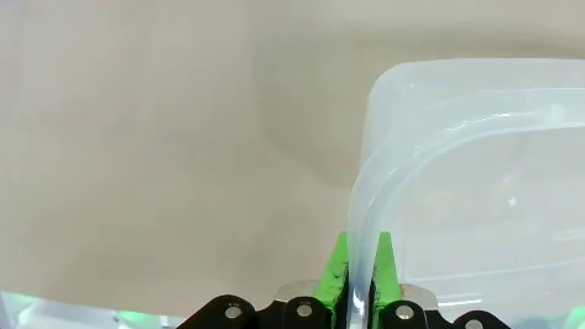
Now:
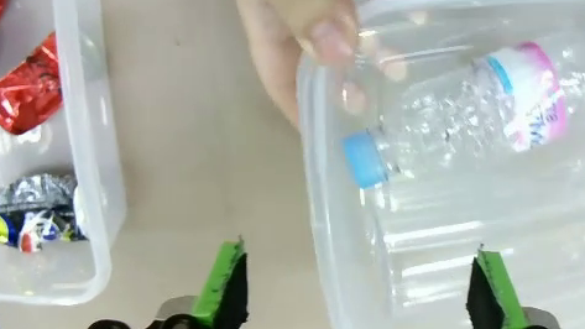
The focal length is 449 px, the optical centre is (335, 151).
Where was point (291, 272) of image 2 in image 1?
[205, 58]
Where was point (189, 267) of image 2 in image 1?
[84, 27]
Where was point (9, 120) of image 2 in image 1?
out of view
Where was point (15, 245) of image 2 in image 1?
out of view
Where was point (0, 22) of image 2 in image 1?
out of view
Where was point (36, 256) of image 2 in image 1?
out of view
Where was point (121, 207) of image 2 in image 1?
out of view
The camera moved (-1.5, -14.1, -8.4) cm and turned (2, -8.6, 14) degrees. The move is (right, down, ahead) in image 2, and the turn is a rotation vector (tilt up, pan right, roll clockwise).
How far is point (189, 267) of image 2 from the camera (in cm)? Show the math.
Match in image 1: (84, 27)
Lens distortion: too large to triangulate
Depth by eye ~ 38.0 cm
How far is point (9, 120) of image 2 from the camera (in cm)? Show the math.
Match in image 1: out of view, so can't triangulate
Depth by eye ~ 30.0 cm
